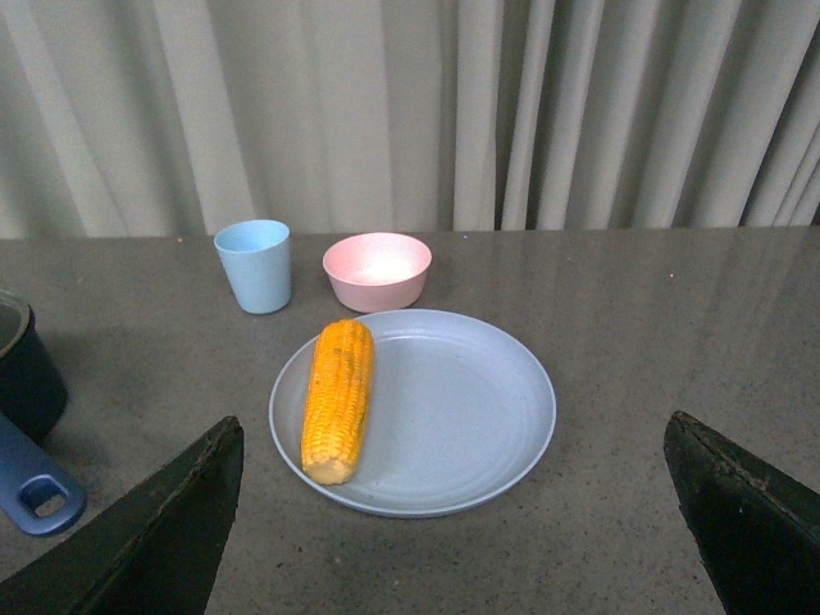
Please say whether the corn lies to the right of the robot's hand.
no

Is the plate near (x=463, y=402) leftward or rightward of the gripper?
right

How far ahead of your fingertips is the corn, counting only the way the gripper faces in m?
0.211 m

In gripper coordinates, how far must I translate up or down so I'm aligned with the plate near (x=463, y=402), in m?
down: 0.210 m

